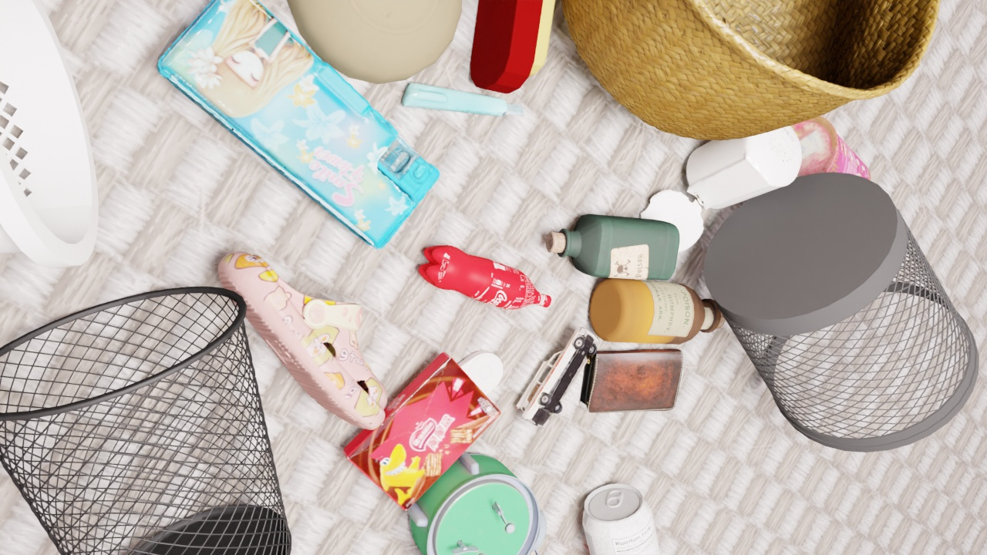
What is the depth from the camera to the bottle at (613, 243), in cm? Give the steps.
Edges: (547, 240), (679, 252)
Actual size across the line of sight ≈ 13.5 cm
Apparent size = √((679 - 547)² + (252 - 240)²) = 133 px
Focal length ≈ 710 px
Depth = focal length · actual size / apparent size = 710 · 13.5 / 133 = 72.1 cm
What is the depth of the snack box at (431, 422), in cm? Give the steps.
Edges: (474, 381), (374, 482)
Actual size across the line of sight ≈ 13.7 cm
Apparent size = √((474 - 374)² + (482 - 381)²) = 142 px
Depth = focal length · actual size / apparent size = 710 · 13.7 / 142 = 68.5 cm
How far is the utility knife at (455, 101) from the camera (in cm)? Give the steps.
Edges: (403, 94), (522, 107)
Actual size across the line of sight ≈ 11.2 cm
Apparent size = √((522 - 403)² + (107 - 94)²) = 120 px
Depth = focal length · actual size / apparent size = 710 · 11.2 / 120 = 66.3 cm
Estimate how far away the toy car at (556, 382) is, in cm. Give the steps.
Edges: (585, 329), (528, 420)
Actual size across the line of sight ≈ 11.2 cm
Apparent size = √((585 - 528)² + (420 - 329)²) = 107 px
Depth = focal length · actual size / apparent size = 710 · 11.2 / 107 = 74.3 cm
